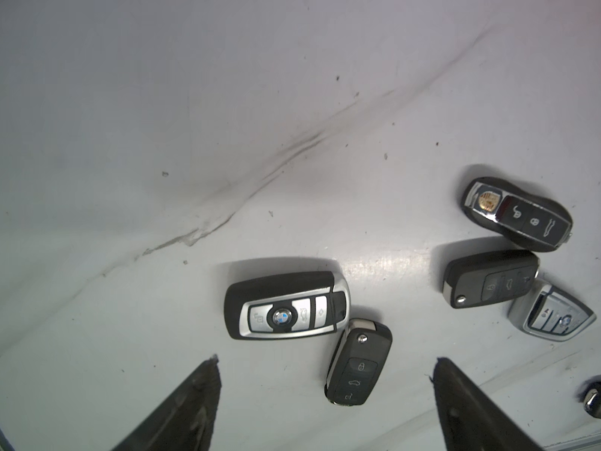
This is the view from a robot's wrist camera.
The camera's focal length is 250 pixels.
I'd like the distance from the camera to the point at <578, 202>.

16.2 cm.

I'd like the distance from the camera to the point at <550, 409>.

23.9 cm.

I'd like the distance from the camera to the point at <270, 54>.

12.1 cm.

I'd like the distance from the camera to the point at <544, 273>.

18.0 cm.

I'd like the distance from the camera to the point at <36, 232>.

13.9 cm.

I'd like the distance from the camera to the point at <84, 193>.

13.4 cm.

